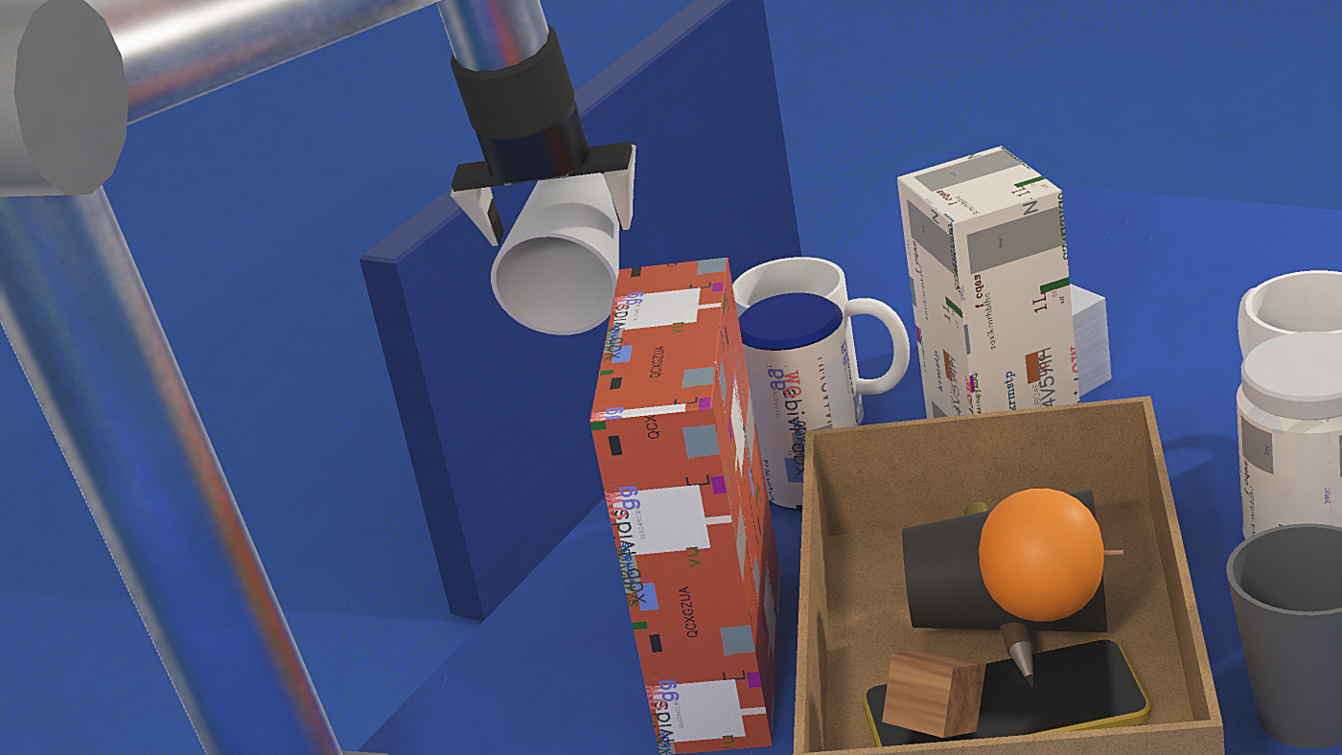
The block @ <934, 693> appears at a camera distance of 3.8 feet.
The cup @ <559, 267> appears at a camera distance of 4.5 feet.
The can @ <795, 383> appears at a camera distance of 4.4 feet.
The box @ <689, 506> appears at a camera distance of 3.7 feet.
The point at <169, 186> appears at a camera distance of 13.5 feet.
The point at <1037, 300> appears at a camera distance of 4.4 feet.
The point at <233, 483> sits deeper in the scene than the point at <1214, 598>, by 6.2 feet.
